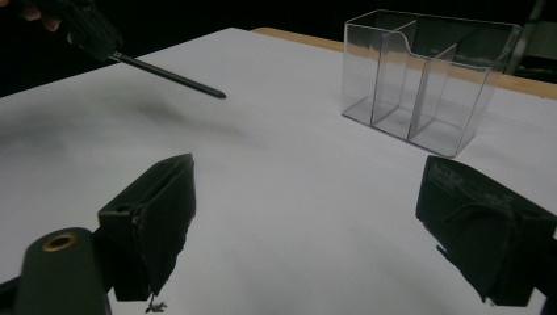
[request] the depth at the point at <547, 200>? Answer in centimetres.
[reply] 21.2 centimetres.
[request] In three-dimensional space, how far apart are the point at <409, 236> and the point at <241, 175>? Answer in centimetres.
[reply] 14.6 centimetres.
[request] Is the point at <409, 236> out past 10 centimetres from the camera?
[reply] Yes.
[request] How far away from the viewer does the point at <486, 265> sit? Answer in centimetres.
[reply] 6.7 centimetres.
[request] Give me the depth of the point at <150, 129>. Answer in centimetres.
[reply] 34.2 centimetres.
[request] At what distance from the camera does the point at <241, 175> appear? Answer in centimetres.
[reply] 26.3 centimetres.
[request] What is the distance between the camera and the point at <507, 130>? Answer in centimetres.
[reply] 28.0 centimetres.
